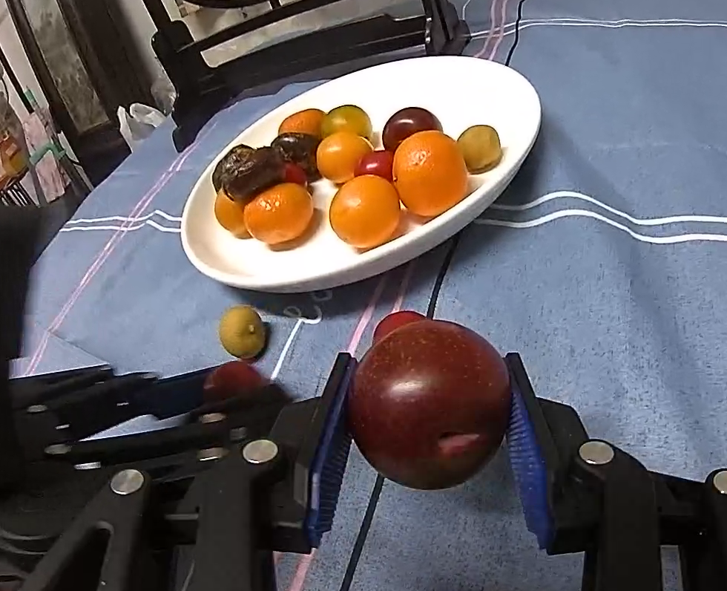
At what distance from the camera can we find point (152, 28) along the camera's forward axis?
1345 millimetres

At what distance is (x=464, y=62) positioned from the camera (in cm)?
31.8

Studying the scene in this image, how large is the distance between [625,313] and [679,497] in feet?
0.399

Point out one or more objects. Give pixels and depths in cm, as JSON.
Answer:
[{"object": "held plum", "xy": [429, 405], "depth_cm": 9.6}]

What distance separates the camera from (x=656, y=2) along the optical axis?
35.7 centimetres

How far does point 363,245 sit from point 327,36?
1.028 ft

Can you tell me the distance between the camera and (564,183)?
9.01 inches

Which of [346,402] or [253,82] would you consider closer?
[346,402]

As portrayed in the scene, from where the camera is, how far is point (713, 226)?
17.6cm

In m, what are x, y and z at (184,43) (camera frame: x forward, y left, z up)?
(0.501, 0.247, 0.318)

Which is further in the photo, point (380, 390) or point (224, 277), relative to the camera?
point (224, 277)

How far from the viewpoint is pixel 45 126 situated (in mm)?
1461

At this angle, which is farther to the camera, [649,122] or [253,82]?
[253,82]

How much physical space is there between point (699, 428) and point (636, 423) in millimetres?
25

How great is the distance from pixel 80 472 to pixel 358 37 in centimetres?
44.8

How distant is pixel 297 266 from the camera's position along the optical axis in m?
0.268

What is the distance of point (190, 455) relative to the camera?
13.7cm

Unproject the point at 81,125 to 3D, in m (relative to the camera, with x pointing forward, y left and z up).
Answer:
(1.560, 1.213, 0.662)
